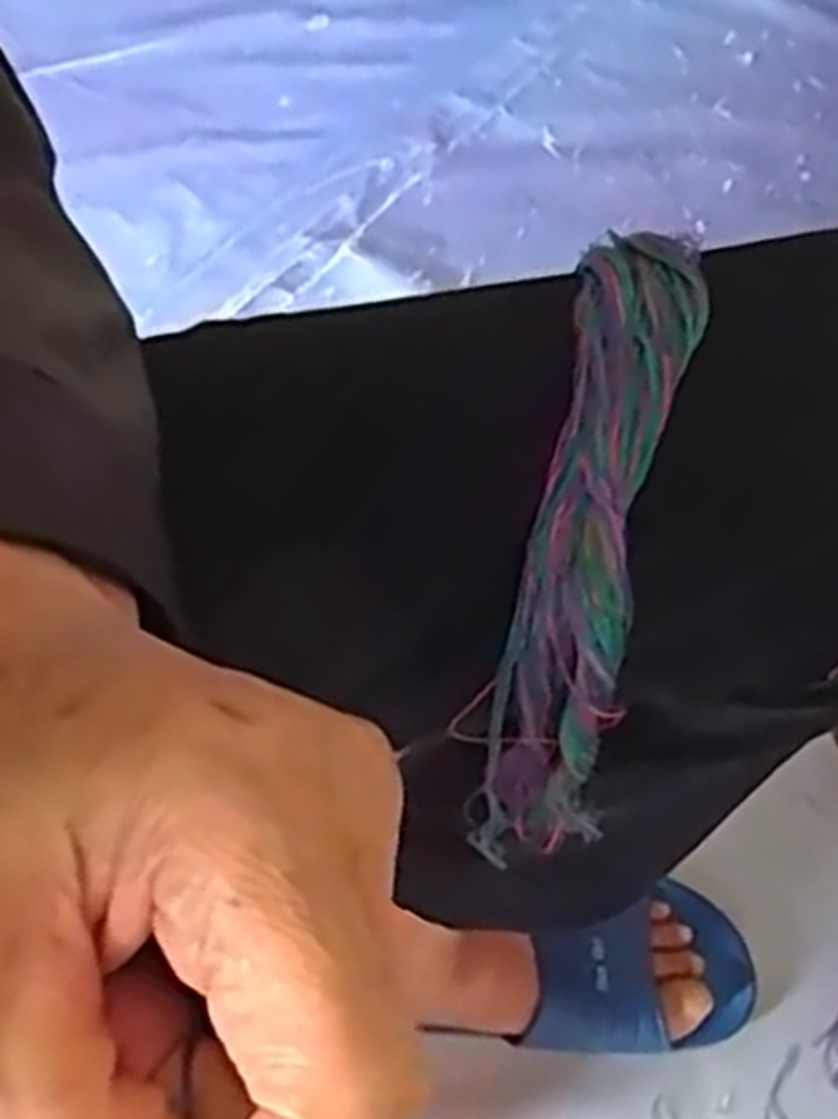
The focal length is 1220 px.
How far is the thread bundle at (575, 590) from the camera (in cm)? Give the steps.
Opposite edges: (658, 232), (523, 858)
Physical size: about 18.8 cm
Apparent size = sqrt((658 - 523)^2 + (858 - 232)^2) = 640 px
Distance = focal length * physical size / apparent size = 1220 * 18.8 / 640 = 35.8 cm
